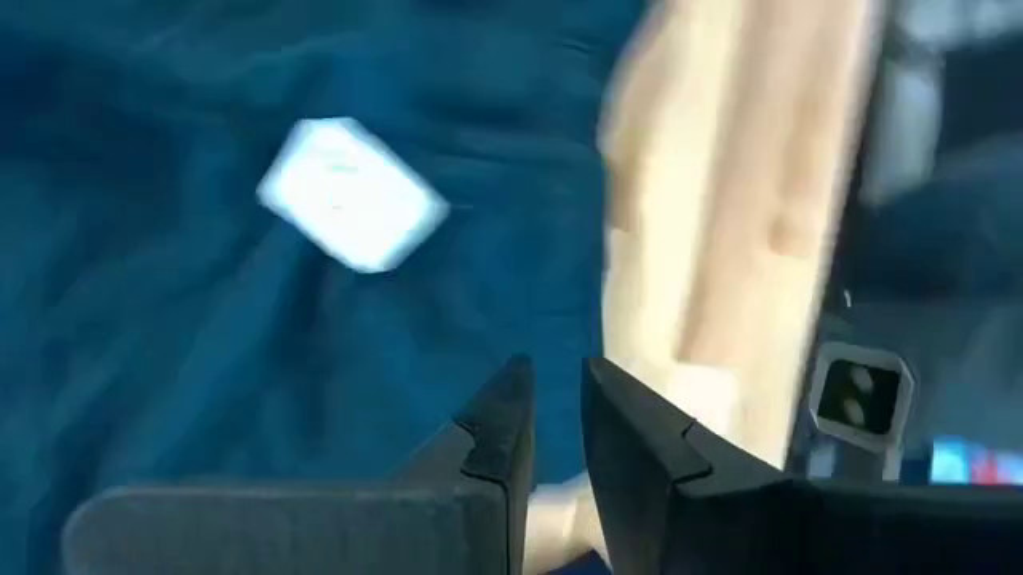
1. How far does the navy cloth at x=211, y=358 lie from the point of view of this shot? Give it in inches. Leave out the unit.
7.1
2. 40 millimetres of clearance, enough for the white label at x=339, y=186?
No
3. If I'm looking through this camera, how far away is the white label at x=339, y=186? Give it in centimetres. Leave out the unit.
19.0
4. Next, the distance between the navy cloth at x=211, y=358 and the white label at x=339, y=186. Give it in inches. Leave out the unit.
3.0
